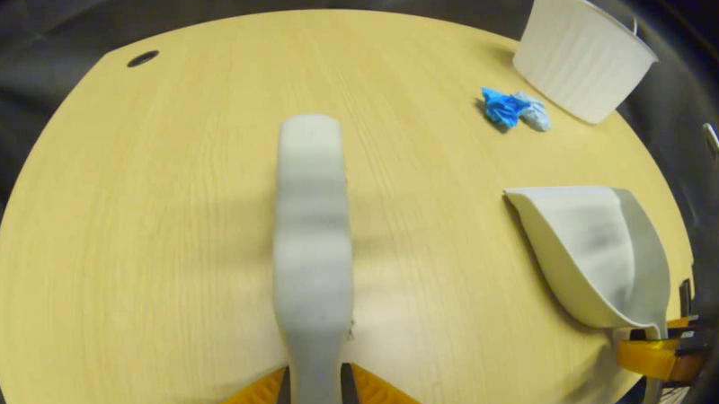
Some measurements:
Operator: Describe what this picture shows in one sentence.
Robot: A gripper holds a long grey brush-like tool over a light wooden table, with a pale dustpan held by another gripper on the right and crumpled blue scraps near a white bin.
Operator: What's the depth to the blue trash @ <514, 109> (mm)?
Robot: 276 mm.
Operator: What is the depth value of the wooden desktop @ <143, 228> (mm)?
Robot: 159 mm.
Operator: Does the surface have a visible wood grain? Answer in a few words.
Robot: Yes, it does.
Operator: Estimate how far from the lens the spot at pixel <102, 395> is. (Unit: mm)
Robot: 85 mm.
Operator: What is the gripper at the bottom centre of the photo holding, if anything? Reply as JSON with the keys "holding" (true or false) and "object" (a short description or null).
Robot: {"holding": true, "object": "long grey brush-like tool"}
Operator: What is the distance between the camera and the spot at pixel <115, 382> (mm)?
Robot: 94 mm.
